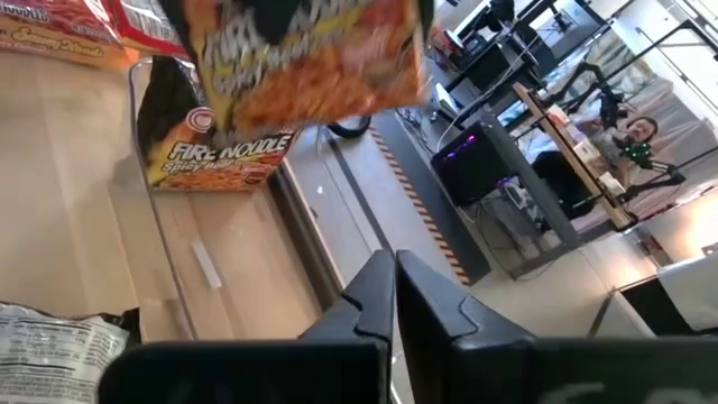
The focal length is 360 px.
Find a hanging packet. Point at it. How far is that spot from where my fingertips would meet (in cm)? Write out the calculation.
Where the fingertips would meet: pixel (402, 265), depth ≈ 10.9 cm
Hanging packet: pixel (303, 56), depth ≈ 17.8 cm
Ahead = object depth - fingertip depth = 17.8 - 10.9 = 6.9 cm
Right of the fingertips ≈ -4.2 cm
Down from the fingertips ≈ -9.0 cm
Straight-line distance = √(ahead² + right² + down²) = √(6.9² + (-4.2)² + (-9.0)²) = 12.1 cm
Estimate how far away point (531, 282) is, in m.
3.043
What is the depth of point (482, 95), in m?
3.577
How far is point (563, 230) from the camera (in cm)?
270.6
